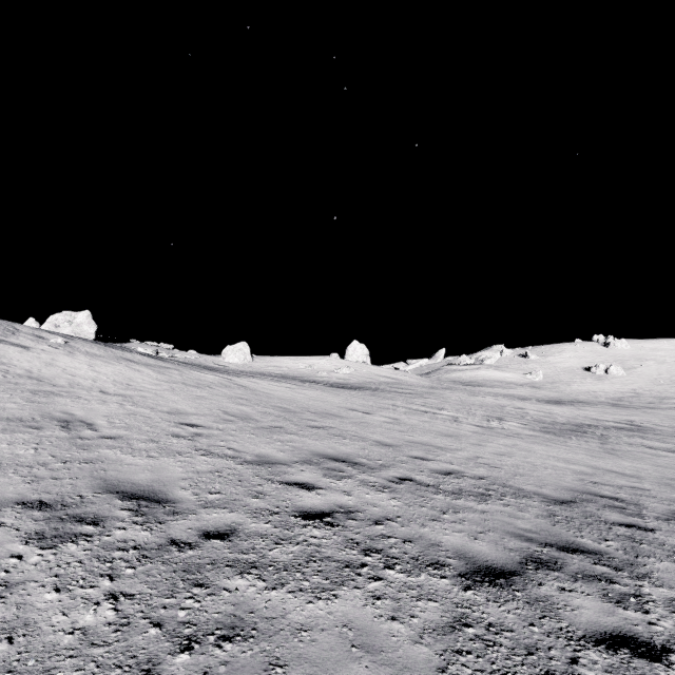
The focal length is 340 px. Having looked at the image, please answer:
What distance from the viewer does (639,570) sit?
429 centimetres

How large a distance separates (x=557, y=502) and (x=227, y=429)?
7.46 meters

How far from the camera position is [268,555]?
3564mm

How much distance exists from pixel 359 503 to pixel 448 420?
12.6 meters

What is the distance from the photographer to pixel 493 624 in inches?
116

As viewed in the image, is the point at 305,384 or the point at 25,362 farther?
the point at 305,384

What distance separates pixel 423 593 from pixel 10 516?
431 cm

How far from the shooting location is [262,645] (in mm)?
2414

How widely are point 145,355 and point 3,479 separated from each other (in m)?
15.8

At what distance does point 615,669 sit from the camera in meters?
2.60

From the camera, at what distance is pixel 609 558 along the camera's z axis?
14.8 feet

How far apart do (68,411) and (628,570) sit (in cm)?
1053

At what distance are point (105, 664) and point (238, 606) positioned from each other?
3.05 ft

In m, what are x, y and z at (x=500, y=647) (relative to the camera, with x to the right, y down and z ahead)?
(1.30, 2.46, 2.69)

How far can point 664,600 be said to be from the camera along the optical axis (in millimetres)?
3668

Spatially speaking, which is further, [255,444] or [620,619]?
[255,444]

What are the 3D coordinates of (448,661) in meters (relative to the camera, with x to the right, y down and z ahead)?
(0.82, 2.38, 2.48)

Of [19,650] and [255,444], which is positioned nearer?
[19,650]

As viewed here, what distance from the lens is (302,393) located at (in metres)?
17.8

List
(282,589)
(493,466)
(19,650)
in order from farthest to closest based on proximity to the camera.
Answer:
(493,466) > (282,589) > (19,650)

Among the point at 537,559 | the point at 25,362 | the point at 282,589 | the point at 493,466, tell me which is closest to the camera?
the point at 282,589

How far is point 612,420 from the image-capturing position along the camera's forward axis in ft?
89.5

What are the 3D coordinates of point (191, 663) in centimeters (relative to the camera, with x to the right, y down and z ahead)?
(-95, 213, 220)
